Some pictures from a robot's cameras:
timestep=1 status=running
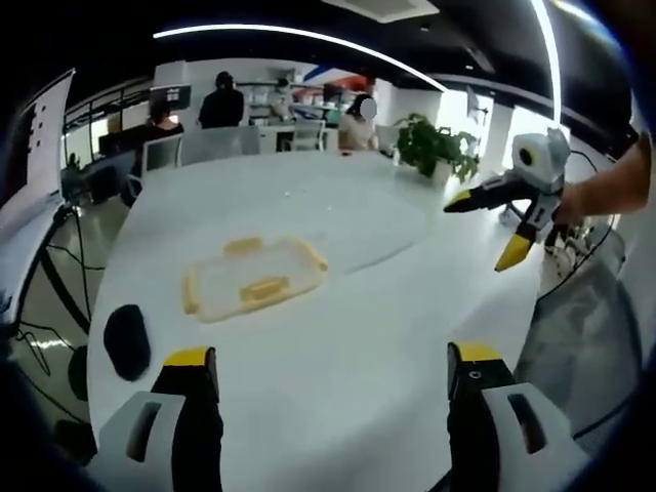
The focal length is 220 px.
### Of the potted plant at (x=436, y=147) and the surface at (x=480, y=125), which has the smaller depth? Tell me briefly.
The potted plant at (x=436, y=147) sits closer.

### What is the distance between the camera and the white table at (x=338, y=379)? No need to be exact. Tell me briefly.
That's 182 mm.

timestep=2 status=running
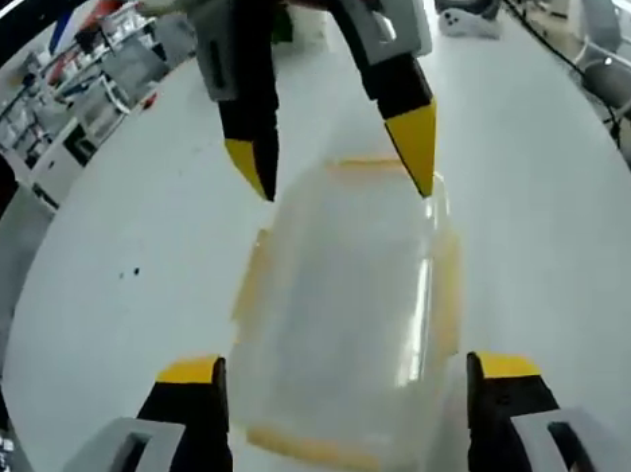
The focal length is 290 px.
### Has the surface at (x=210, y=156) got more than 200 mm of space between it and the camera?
Yes.

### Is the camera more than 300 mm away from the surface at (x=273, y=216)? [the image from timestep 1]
Yes.

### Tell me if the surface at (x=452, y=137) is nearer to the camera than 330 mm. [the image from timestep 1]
No.

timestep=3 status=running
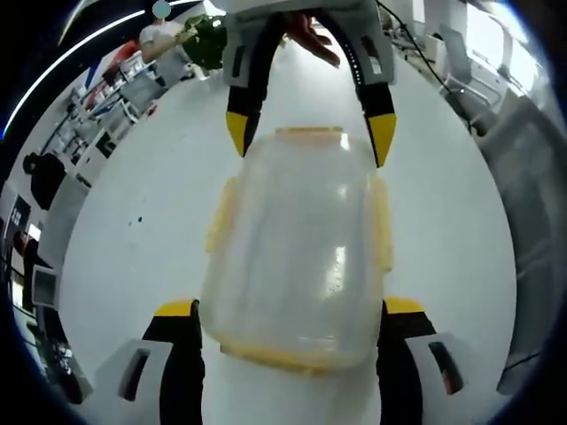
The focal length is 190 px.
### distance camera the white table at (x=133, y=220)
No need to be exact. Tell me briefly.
It's about 255 mm away.

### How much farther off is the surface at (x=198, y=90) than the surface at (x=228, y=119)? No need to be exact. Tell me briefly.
I'd say 379 mm.

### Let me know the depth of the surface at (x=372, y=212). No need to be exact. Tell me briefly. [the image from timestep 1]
It's roughly 505 mm from the lens.

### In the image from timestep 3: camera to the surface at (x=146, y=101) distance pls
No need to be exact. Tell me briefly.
The surface at (x=146, y=101) sits about 1177 mm away.

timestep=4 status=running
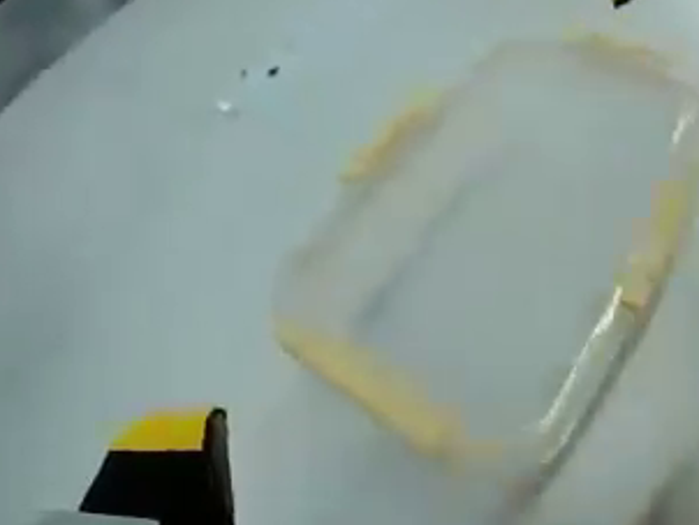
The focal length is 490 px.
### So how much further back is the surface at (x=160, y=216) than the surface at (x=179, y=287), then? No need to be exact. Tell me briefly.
Around 45 mm deeper.

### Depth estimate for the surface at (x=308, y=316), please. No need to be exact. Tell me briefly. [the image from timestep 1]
I'd estimate 245 mm.

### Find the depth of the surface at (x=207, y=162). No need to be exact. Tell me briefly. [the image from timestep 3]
It's roughly 273 mm from the lens.

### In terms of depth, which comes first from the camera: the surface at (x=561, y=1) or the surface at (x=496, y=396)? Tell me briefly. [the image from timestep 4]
The surface at (x=496, y=396), I think.

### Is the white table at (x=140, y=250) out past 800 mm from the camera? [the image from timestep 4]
No.

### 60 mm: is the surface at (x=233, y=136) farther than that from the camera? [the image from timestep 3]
Yes.

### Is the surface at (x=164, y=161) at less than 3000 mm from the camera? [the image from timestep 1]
Yes.

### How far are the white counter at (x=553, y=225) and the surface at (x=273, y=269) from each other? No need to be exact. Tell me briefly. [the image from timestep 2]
I'd say 249 mm.

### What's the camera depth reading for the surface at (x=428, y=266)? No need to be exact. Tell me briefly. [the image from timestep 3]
Maybe 140 mm.

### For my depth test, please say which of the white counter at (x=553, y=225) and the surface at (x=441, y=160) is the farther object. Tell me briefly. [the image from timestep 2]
The surface at (x=441, y=160) lies farther out.

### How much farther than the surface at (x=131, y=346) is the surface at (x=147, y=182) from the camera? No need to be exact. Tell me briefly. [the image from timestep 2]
167 mm more distance.

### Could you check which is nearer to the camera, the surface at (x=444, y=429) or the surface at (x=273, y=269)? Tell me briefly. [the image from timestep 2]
Should be the surface at (x=444, y=429).

